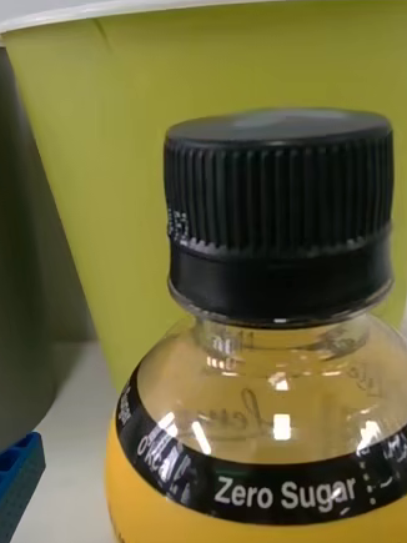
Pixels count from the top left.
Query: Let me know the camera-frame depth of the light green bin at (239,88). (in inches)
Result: 5.8 in
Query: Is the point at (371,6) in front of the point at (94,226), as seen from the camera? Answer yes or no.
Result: Yes
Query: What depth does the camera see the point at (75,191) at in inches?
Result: 7.7 in
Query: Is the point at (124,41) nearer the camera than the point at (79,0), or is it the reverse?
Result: The point at (124,41)
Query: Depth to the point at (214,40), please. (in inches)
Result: 5.5 in
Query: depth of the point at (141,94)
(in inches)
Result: 6.1 in
